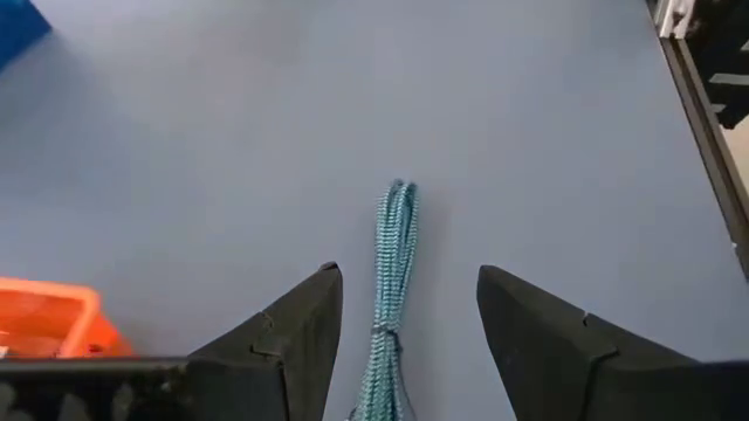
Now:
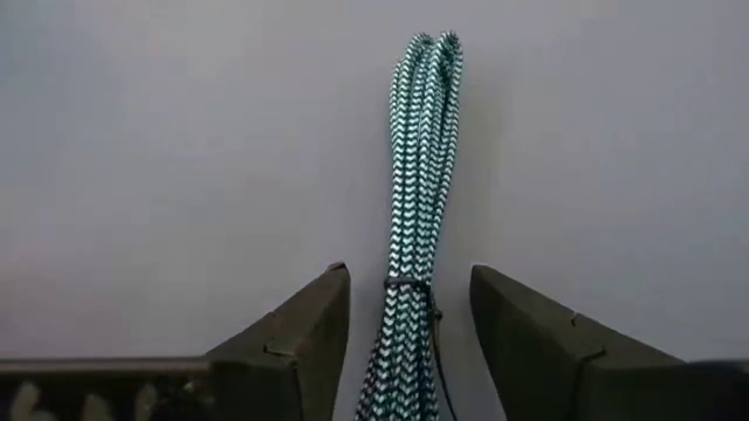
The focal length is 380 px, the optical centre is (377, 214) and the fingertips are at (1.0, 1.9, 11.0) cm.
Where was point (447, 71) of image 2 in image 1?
[411, 201]
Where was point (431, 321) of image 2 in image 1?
[398, 353]
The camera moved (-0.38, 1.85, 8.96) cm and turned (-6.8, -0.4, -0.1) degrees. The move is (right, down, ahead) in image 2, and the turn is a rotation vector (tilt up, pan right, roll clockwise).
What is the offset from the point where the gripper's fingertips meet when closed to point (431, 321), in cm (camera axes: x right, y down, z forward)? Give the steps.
In image 1: (398, 353)
Lens distortion: small
With the camera's turn undone = (398, 353) rotated by (6.8, 0.4, 0.1) degrees = (400, 304)
Shift in x = 400 - 431 = -31 px
Pixels from centre = 400 - 377 = 23 px
Depth = (focal length · move right - pixels from centre · move ahead) / shift = (380 · (-0.38) - 23 · 8.96) / (-31) = (-144.4 - 206.08) / (-31) = -350.48 / (-31) = 11.3 cm
Right of the camera = (x - centre x) · depth / focal length = (431 - 377) · 11.3 / 380 = 1.6 cm
Down from the camera = (y - centre y) · depth / focal length = (321 - 214) · 11.3 / 380 = 3.2 cm
Offset = (right, down, depth) - fingertips = (1.6, 3.2, 11.3) - (1.0, 1.9, 11.0) = (0.6, 1.3, 0.3) cm
Between the fingers? maybe
